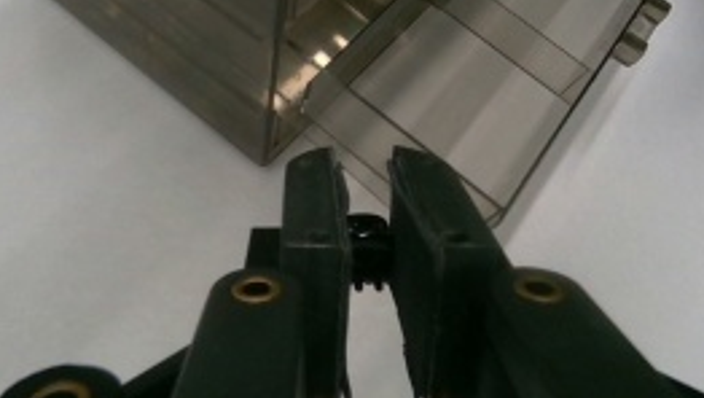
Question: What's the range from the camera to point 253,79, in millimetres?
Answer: roughly 169mm

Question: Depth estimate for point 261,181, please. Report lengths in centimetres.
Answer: roughly 21.3cm

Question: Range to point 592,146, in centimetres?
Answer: roughly 24.8cm

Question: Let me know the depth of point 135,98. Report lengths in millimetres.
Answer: roughly 216mm

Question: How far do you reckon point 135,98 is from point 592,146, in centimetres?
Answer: roughly 18.5cm

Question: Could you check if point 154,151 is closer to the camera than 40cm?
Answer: yes

